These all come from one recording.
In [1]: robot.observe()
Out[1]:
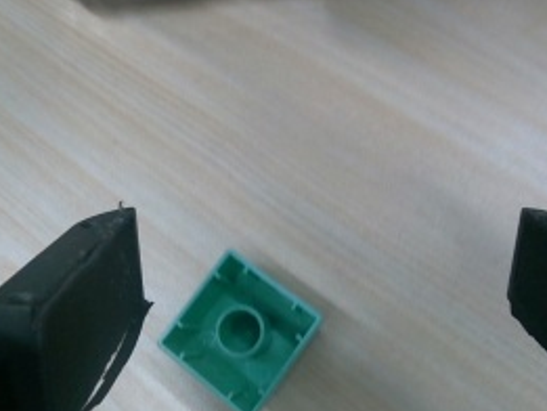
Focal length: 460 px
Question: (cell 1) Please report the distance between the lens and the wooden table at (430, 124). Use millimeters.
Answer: 154 mm.

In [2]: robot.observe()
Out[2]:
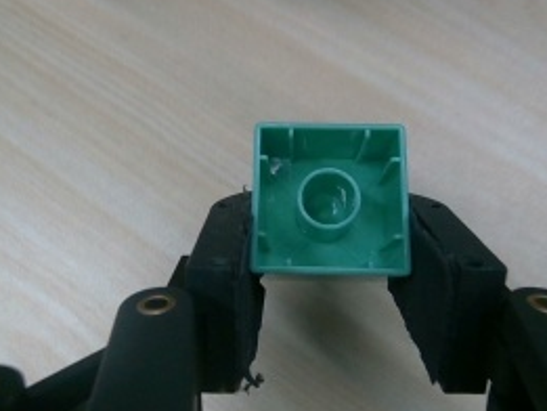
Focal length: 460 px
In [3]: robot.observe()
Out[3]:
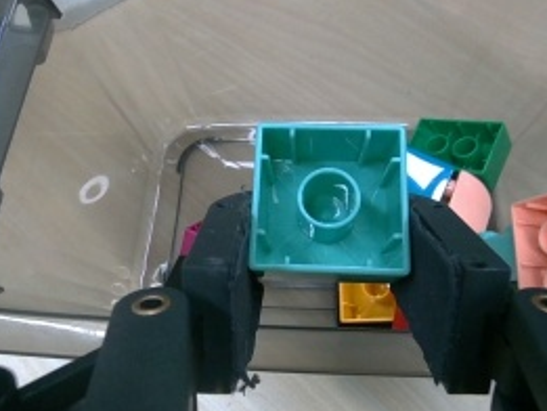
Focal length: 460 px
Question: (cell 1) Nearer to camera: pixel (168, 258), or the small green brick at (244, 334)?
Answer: The small green brick at (244, 334).

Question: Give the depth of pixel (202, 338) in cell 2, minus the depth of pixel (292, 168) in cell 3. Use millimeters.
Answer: -25 mm.

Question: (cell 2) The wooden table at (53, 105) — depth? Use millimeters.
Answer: 153 mm.

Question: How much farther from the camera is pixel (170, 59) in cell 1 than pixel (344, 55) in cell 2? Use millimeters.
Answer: 25 mm.

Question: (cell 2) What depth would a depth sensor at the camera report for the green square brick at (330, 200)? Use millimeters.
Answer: 94 mm.

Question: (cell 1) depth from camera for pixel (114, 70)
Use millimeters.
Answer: 178 mm.

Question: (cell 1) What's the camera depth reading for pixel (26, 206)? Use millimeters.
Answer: 166 mm.

